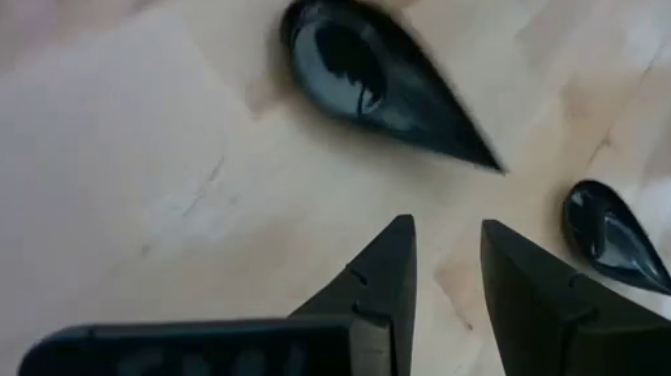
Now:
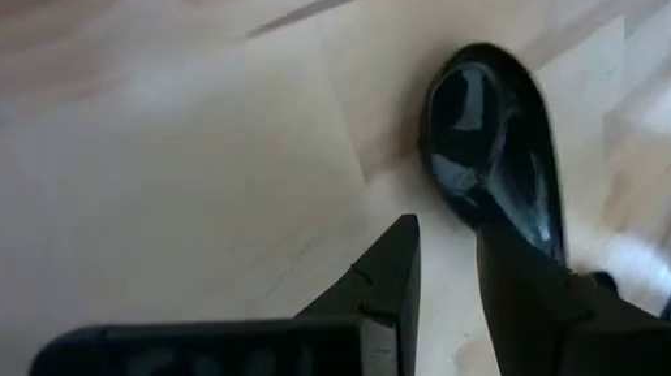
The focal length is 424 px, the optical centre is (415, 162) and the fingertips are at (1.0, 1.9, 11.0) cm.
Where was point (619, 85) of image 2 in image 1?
[520, 6]
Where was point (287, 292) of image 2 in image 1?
[207, 209]
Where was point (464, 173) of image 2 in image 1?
[358, 101]
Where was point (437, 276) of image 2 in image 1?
[371, 192]
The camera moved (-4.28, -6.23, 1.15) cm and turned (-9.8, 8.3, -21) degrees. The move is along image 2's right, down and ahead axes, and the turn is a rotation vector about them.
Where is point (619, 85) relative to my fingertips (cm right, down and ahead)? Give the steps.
Match in image 1: (520, 6)
Lens distortion: small
Corrected for the turn = (520, 6) rotated by (9.8, -8.3, 21) degrees = (527, -33)
Parallax in y = -33 - 85 = -118 px
Pixels from centre = -33 - 162 = -195 px
Depth = (focal length · move down - pixels from centre · move ahead) / parallax = (424 · (-6.23) - (-195) · 1.15) / (-118) = (-2641.52 - (-224.25)) / (-118) = -2417.27 / (-118) = 20.5 cm
Right of the camera ≈ 10.0 cm
Down from the camera ≈ -3.8 cm
Offset = (right, down, depth) - fingertips = (10.0, -3.8, 20.5) - (1.0, 1.9, 11.0) = (9.0, -5.7, 9.5) cm
Between the fingers? no
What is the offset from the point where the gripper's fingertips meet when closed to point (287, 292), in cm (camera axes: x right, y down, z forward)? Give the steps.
Match in image 1: (207, 209)
Lens distortion: small
Corrected for the turn = (207, 209) rotated by (9.8, -8.3, 21) degrees = (133, 41)
Parallax in y = 41 - 292 = -251 px
Pixels from centre = 41 - 162 = -121 px
Depth = (focal length · move down - pixels from centre · move ahead) / parallax = (424 · (-6.23) - (-121) · 1.15) / (-251) = (-2641.52 - (-139.15)) / (-251) = -2502.37 / (-251) = 10.0 cm
Right of the camera = (x - centre x) · depth / focal length = (287 - 415) · 10.0 / 424 = -3.0 cm
Down from the camera = (y - centre y) · depth / focal length = (292 - 162) · 10.0 / 424 = 3.1 cm
Offset = (right, down, depth) - fingertips = (-3.0, 3.1, 10.0) - (1.0, 1.9, 11.0) = (-4.0, 1.2, -1.0) cm
Between the fingers? maybe
